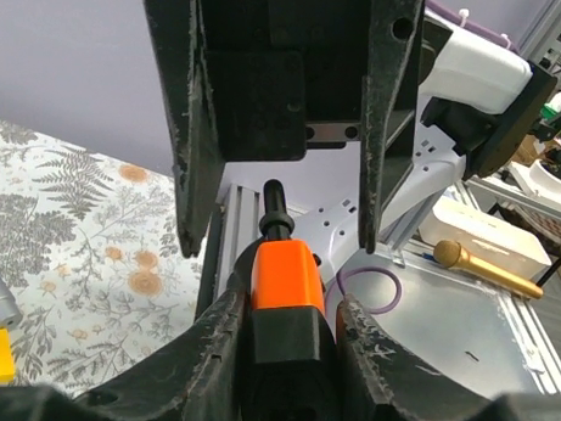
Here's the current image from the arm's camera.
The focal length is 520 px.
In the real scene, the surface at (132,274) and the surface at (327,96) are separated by forty-five centimetres, point to point.
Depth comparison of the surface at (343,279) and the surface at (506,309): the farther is the surface at (506,309).
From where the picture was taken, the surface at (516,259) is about ninety-seven centimetres away.
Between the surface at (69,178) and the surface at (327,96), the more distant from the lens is the surface at (69,178).
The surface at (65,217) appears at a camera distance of sixty-five centimetres.
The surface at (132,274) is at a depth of sixty-two centimetres.
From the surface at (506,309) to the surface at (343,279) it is thirty-four centimetres.
